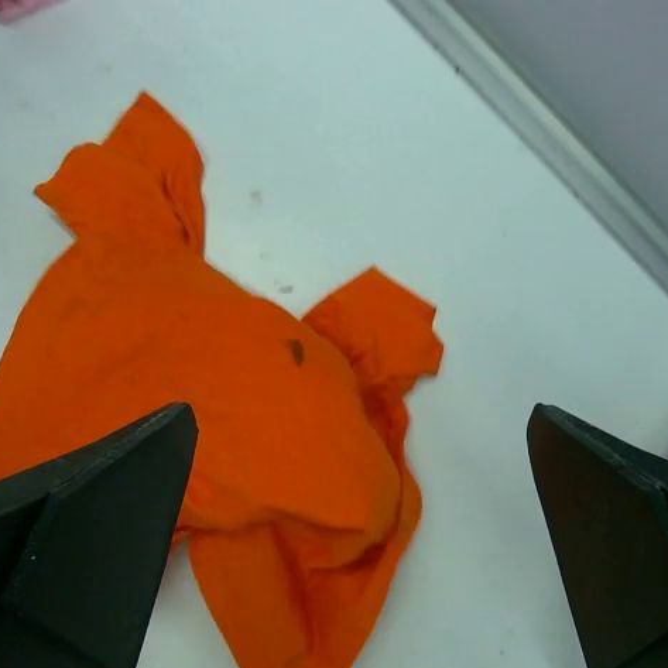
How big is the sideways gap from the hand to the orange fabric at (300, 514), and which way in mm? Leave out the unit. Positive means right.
-40
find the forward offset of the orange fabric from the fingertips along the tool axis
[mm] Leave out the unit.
72
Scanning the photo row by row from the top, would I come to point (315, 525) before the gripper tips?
no
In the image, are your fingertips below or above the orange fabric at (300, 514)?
above
